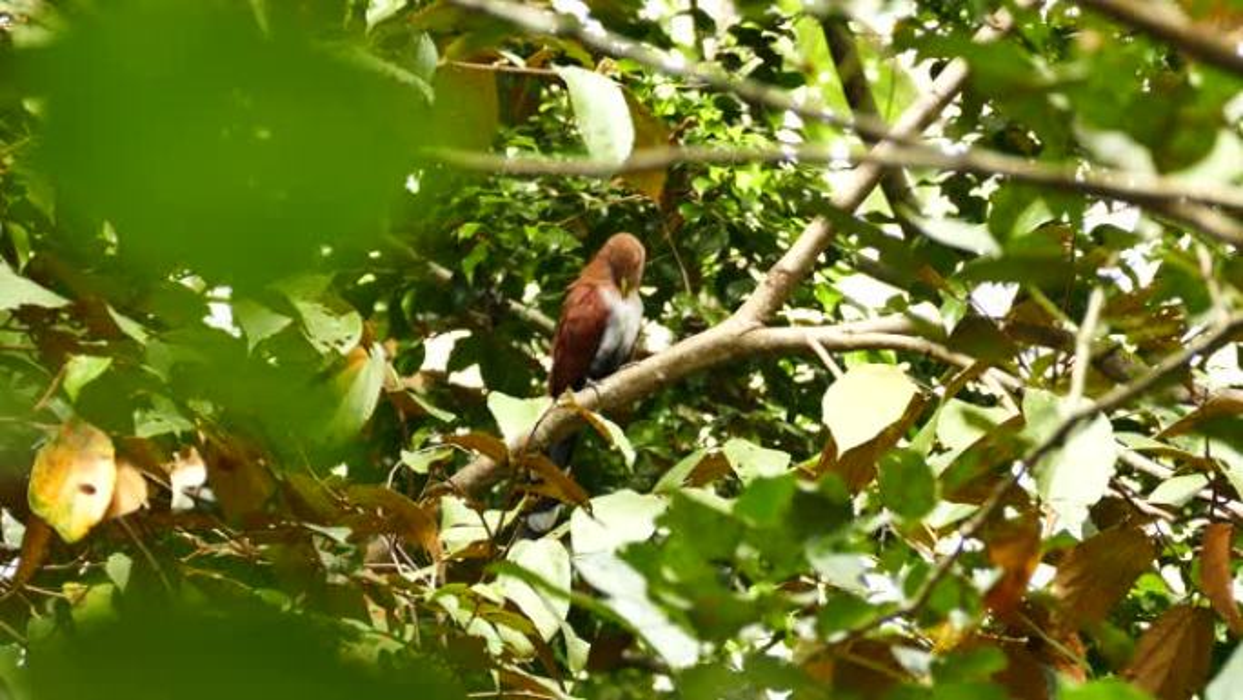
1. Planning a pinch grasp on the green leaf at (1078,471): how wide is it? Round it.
7cm
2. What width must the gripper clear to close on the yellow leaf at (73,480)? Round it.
9cm
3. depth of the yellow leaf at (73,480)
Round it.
286cm
